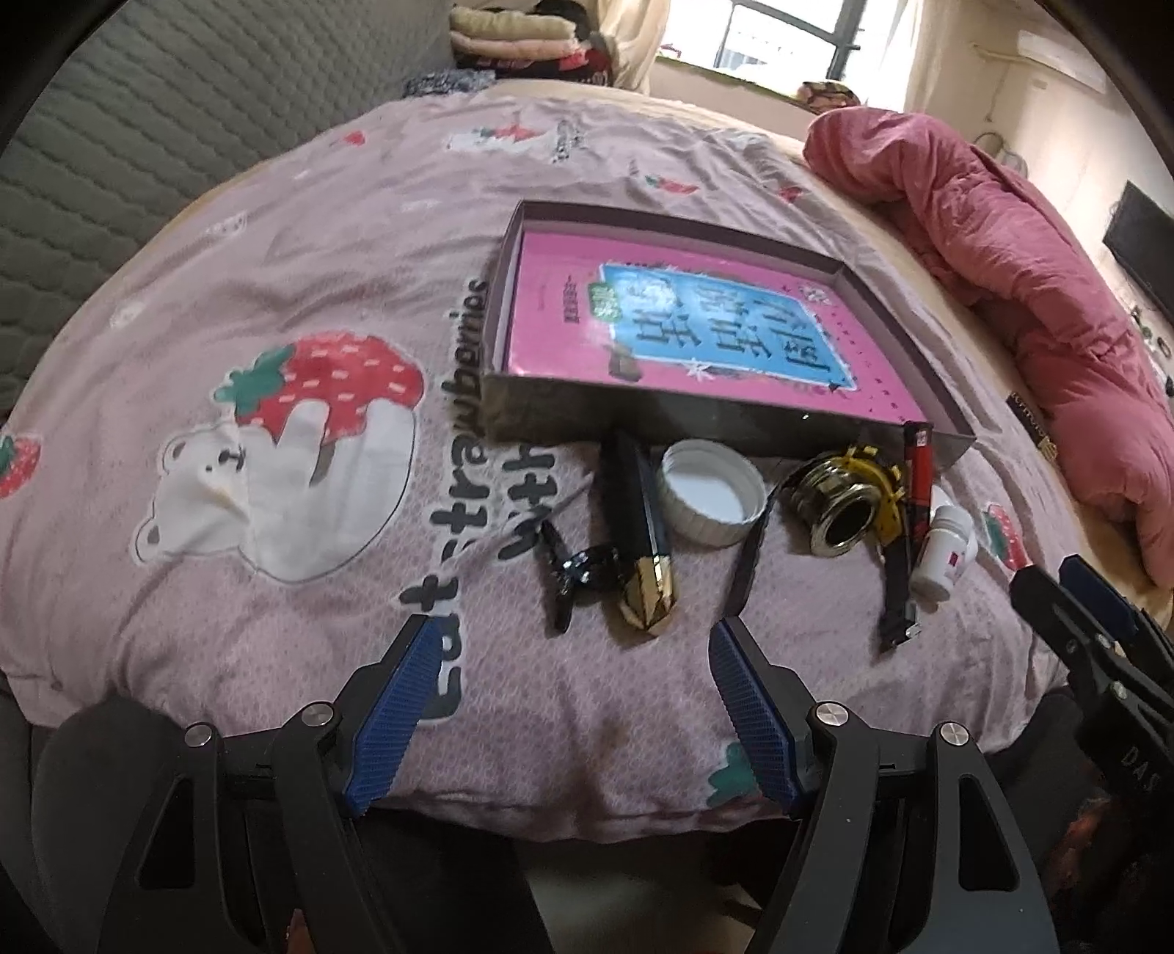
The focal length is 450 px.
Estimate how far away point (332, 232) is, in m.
0.285
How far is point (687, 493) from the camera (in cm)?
19.5
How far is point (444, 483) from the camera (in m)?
0.179
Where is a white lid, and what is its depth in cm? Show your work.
Pixel: (709, 492)
Edge pixels: (659, 466), (755, 521)
Size in pixels = √((755 − 659)² + (521 − 466)²) = 111 px
True size ≈ 5.0 cm
Distance = focal length × true size / size in pixels = 450 × 5.0 / 111 = 20.3 cm
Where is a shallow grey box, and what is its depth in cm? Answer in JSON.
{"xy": [734, 423], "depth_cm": 19.8}
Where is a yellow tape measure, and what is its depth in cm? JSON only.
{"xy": [889, 519], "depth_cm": 19.5}
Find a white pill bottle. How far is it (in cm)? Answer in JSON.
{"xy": [947, 547], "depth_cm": 17.4}
